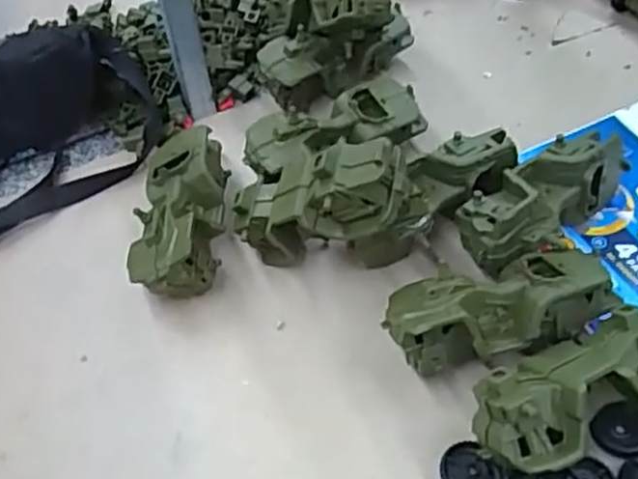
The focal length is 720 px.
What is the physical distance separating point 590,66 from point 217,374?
581 millimetres

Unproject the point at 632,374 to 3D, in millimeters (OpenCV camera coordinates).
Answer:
(221, 95, 511)

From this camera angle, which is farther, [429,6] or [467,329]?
[429,6]

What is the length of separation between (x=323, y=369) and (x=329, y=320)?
5.1 cm

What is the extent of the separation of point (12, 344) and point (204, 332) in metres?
0.176

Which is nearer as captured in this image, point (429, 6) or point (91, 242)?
point (91, 242)

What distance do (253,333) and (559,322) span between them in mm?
259

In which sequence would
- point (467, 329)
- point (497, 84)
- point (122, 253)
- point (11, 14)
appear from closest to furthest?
point (467, 329), point (122, 253), point (497, 84), point (11, 14)

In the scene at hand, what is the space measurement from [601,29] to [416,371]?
0.562 meters

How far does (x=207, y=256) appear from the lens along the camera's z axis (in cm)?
66.2

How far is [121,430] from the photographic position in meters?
0.593

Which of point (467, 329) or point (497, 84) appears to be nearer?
point (467, 329)

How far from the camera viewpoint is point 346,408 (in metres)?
0.583

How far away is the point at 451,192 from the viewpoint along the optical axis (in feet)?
2.207

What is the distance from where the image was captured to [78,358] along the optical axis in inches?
25.17

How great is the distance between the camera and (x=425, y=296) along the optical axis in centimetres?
57.6

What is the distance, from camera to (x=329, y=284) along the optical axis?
67.5 cm

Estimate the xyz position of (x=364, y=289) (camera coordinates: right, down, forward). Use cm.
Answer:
(4.1, 4.5, 66.2)

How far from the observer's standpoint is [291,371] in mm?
614

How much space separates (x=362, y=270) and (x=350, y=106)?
0.175m

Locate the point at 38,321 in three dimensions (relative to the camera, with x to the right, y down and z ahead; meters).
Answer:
(-0.262, 0.076, 0.671)

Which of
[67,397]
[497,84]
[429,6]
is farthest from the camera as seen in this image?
[429,6]

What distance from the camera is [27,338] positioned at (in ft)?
2.155
